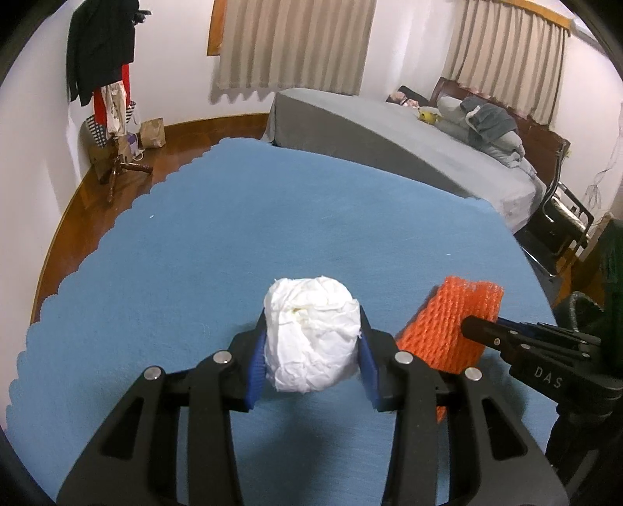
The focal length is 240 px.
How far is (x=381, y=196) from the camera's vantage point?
1.080ft

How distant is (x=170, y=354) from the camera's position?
0.136 metres

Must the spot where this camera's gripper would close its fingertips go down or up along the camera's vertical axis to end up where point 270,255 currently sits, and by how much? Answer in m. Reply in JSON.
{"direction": "up", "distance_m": 0.035}

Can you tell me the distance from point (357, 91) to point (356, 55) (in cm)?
46.1

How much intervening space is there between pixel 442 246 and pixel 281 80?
92.41 inches

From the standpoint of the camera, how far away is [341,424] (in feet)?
0.400

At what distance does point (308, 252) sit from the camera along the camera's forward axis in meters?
0.228

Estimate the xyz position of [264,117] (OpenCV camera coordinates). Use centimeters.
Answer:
(-48.5, -136.1, 205.3)

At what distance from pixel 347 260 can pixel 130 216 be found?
267 mm

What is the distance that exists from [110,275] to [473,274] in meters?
0.393

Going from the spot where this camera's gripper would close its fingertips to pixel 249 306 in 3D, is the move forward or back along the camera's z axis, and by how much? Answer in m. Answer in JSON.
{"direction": "forward", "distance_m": 0.047}

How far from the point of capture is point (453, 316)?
17.1 cm

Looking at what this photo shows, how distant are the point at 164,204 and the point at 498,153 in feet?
6.260

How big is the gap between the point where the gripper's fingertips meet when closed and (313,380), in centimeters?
4.4

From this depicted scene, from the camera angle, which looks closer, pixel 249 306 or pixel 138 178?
pixel 249 306

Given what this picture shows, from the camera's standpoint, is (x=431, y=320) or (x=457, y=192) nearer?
(x=431, y=320)

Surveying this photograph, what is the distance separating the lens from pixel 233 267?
201 mm

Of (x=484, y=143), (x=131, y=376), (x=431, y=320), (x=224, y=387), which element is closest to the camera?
(x=224, y=387)

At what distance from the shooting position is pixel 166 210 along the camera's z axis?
24.7 cm

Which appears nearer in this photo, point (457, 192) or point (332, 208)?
point (332, 208)

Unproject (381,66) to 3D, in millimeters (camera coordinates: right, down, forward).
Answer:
(849, -2350, 2211)

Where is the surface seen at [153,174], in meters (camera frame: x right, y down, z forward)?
(-1.090, -0.548, 1.304)

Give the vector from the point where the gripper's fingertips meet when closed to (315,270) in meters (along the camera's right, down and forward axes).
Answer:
(0.002, -0.021, 0.083)

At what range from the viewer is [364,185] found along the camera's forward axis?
344 millimetres

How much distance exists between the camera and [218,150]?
0.386 metres

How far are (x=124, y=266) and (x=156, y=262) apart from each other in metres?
0.038

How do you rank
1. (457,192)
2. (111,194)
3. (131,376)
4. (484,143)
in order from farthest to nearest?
(484,143) → (111,194) → (457,192) → (131,376)
